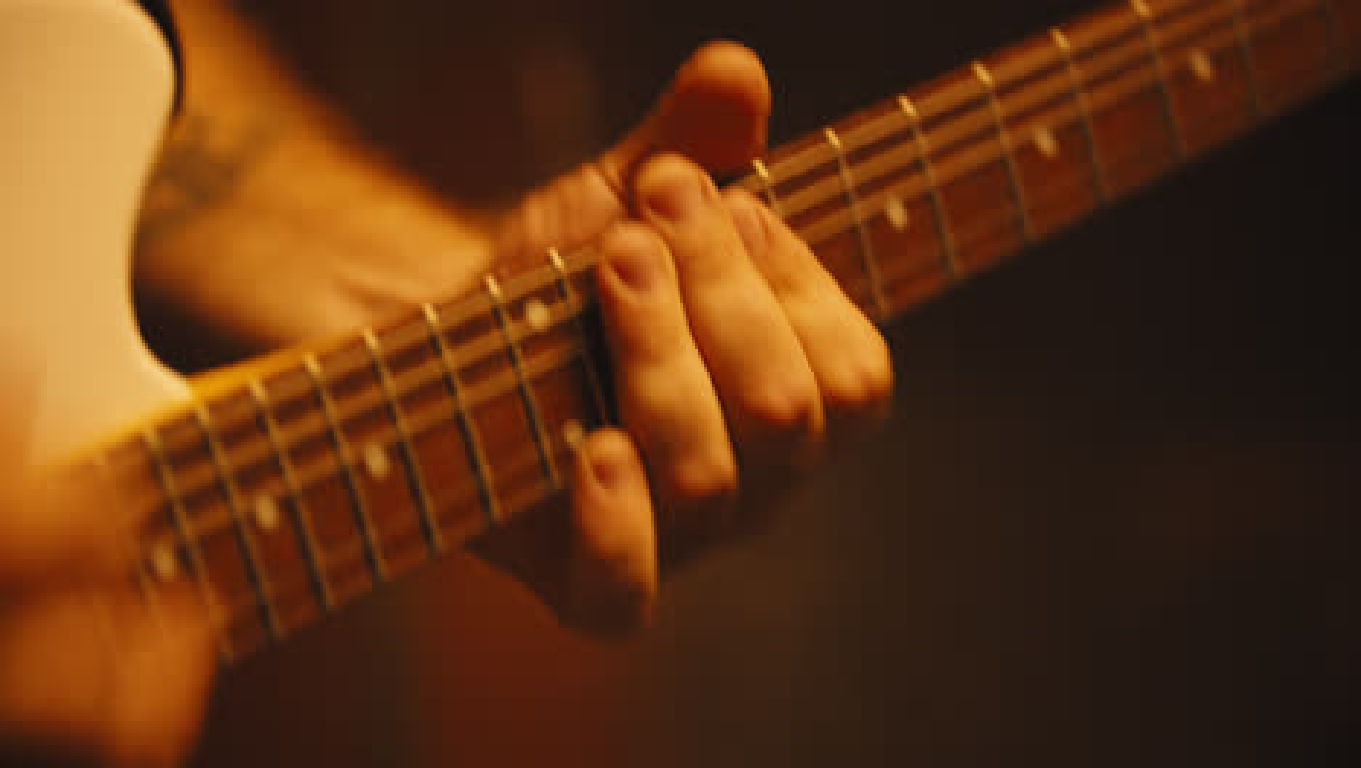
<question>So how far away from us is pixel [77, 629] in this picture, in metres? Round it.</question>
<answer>About 0.21 m.</answer>
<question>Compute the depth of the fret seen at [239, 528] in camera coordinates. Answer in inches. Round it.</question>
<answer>About 9 in.</answer>
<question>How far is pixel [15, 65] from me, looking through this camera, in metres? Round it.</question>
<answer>About 0.24 m.</answer>
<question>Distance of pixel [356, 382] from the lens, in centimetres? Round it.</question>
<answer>About 23 cm.</answer>
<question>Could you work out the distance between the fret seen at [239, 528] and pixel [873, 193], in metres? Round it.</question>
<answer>About 0.18 m.</answer>
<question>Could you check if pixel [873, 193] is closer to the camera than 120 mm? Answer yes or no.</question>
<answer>No.</answer>
